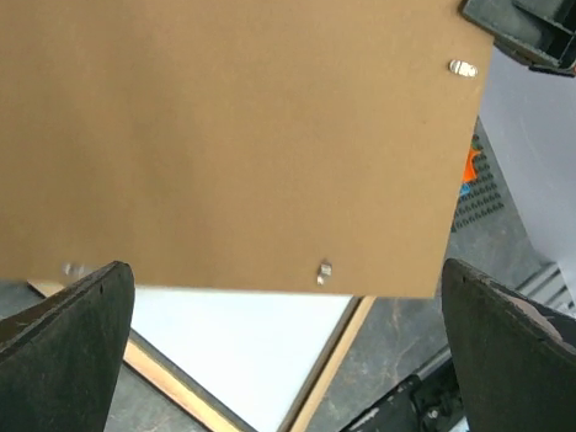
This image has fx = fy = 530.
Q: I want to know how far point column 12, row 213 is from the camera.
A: 13.6 inches
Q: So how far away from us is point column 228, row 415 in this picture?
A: 20.8 inches
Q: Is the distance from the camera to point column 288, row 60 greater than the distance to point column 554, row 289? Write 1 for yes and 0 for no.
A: 0
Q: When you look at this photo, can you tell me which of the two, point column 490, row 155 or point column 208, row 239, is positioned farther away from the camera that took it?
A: point column 490, row 155
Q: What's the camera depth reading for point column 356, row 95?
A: 14.2 inches
